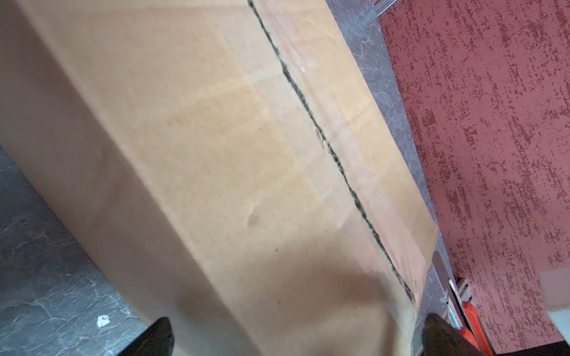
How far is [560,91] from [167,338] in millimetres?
721

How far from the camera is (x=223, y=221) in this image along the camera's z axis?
0.08 metres

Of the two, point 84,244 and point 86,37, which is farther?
point 84,244

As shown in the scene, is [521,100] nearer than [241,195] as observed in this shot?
No

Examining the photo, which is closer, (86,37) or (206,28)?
(86,37)

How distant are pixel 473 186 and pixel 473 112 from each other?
0.16 metres

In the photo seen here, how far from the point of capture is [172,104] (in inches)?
2.93

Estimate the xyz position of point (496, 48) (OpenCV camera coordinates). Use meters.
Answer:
(0.463, -0.264, 0.535)

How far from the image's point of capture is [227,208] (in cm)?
7.8

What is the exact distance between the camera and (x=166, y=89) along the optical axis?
0.07 metres

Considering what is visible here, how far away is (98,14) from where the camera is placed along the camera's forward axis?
0.226 ft

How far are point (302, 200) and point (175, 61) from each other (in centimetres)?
5.9

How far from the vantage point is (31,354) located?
150 mm

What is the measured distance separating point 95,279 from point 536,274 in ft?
2.48

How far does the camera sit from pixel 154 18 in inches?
3.03

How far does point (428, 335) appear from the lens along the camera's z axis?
0.283ft

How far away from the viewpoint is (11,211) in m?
0.16

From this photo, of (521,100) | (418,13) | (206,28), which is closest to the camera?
(206,28)

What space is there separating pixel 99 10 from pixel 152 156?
0.04m

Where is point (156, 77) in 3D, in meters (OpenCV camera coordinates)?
(-0.036, -0.026, 0.074)

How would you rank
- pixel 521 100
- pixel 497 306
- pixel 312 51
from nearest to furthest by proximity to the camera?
pixel 312 51 → pixel 521 100 → pixel 497 306

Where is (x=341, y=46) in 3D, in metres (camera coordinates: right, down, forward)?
(0.035, -0.075, 0.156)

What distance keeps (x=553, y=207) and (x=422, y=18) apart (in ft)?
1.65
